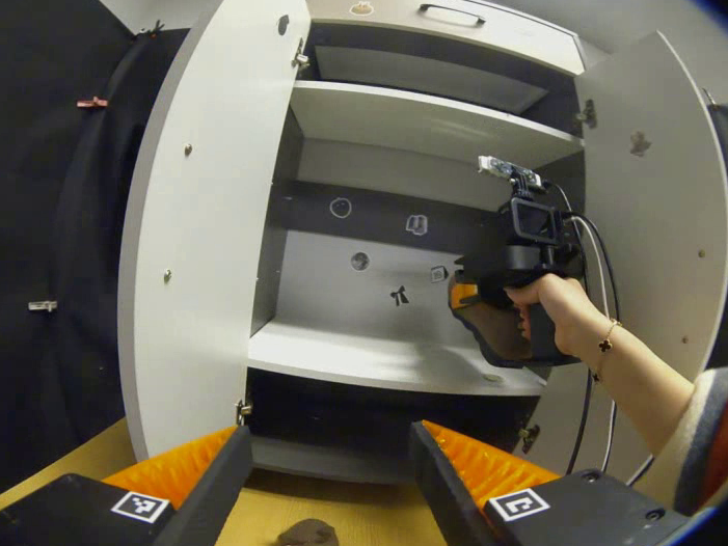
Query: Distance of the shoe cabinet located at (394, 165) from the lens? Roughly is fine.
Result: 69 cm.
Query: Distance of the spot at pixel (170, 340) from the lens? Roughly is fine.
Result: 22 cm.
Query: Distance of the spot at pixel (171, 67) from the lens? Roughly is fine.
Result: 16 cm.
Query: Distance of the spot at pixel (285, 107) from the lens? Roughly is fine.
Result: 40 cm.
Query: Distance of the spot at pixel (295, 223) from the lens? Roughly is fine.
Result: 70 cm.
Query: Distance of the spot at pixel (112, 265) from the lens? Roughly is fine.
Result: 79 cm.
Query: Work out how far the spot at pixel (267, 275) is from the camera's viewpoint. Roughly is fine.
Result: 57 cm.
